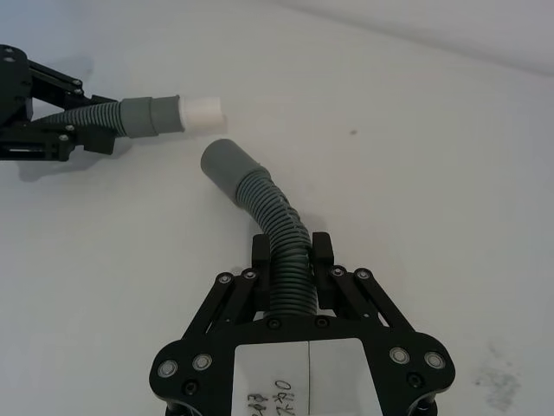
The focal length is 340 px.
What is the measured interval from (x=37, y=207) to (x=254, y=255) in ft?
0.515

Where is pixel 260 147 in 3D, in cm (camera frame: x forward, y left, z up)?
(23.5, 1.2, 4.1)

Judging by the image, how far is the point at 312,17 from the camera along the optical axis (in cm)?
32.3

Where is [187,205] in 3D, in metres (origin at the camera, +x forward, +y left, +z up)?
(0.213, 0.057, 0.001)

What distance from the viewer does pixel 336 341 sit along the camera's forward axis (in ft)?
0.363

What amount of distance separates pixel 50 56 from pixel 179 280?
0.865ft

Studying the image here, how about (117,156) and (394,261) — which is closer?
(394,261)

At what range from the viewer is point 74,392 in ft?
0.519

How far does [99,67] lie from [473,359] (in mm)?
344

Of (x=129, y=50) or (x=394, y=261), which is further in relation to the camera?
(x=129, y=50)

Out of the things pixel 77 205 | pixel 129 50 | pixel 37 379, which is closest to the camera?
pixel 37 379

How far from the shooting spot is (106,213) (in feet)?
0.695

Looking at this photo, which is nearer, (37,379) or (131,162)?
(37,379)

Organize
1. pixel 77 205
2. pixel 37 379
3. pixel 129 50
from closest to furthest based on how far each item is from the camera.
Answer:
pixel 37 379, pixel 77 205, pixel 129 50

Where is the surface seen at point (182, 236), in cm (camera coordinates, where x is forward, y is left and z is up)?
(20.1, 5.7, -1.7)

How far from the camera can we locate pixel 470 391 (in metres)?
0.156

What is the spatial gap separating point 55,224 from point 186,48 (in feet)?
0.618

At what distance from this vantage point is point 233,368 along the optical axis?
10.3cm

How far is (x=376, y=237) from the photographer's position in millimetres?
196

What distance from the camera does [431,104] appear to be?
0.251 m

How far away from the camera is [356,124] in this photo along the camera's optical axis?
0.243m

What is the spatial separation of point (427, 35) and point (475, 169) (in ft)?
0.504

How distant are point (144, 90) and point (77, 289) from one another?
0.542 feet
